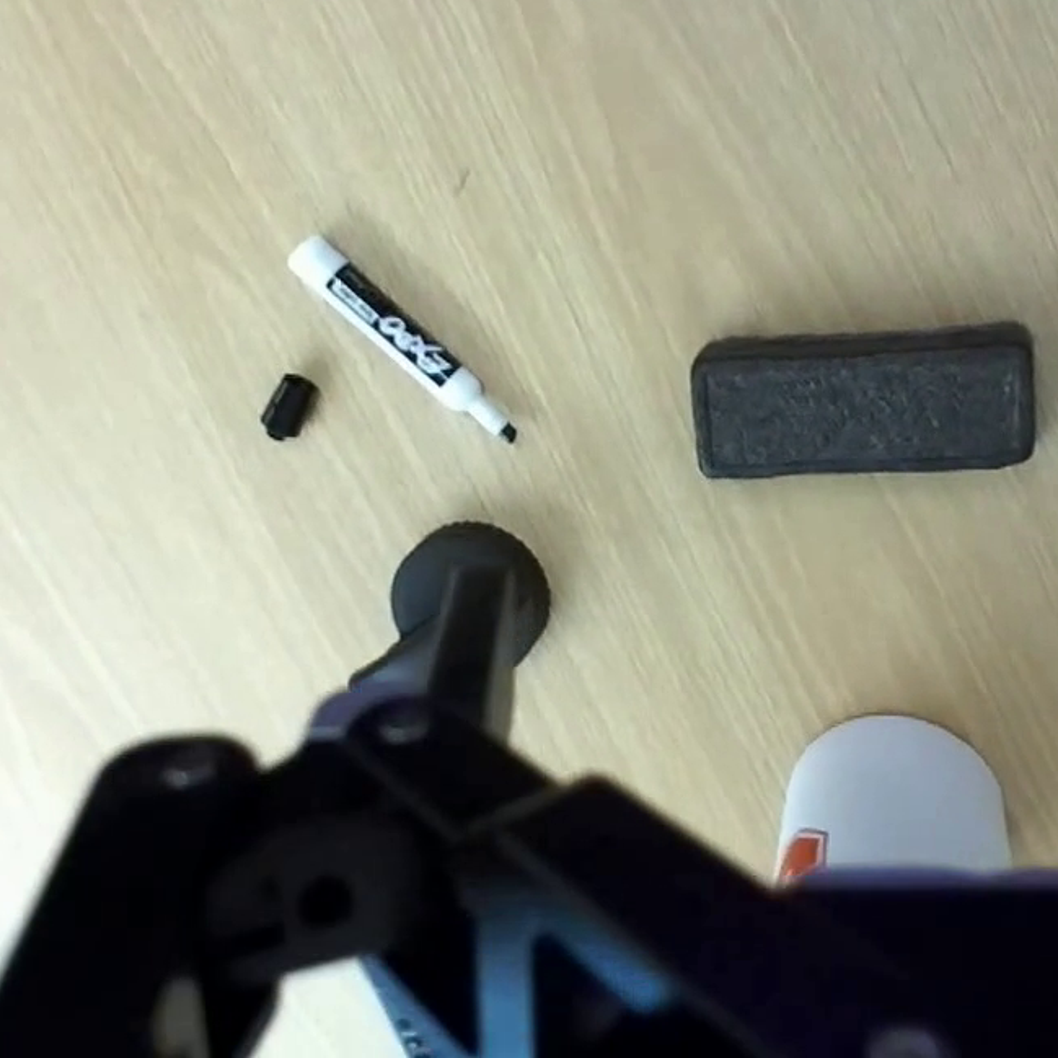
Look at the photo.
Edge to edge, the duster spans 0.052 m.
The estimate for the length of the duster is 0.123 m.
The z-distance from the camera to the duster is 0.442 m.
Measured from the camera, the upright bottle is 0.450 m away.
